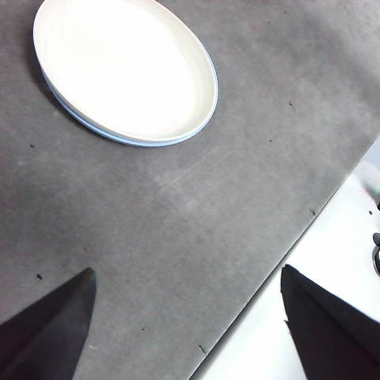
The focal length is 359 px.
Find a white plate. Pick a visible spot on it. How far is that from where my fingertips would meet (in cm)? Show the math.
Where the fingertips would meet: at (192, 277), depth ~ 12.3 cm
White plate: at (125, 68), depth ~ 41.5 cm
Ahead = object depth - fingertip depth = 41.5 - 12.3 = 29.2 cm
Right of the fingertips ~ -7.5 cm
Down from the fingertips ~ -17.0 cm
Straight-line distance = sqrt(ahead**2 + right**2 + down**2) = sqrt(29.2**2 + (-7.5)**2 + (-17.0)**2) = 34.6 cm
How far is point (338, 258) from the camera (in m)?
0.44
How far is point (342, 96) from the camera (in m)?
0.57
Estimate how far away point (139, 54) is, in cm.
43.3
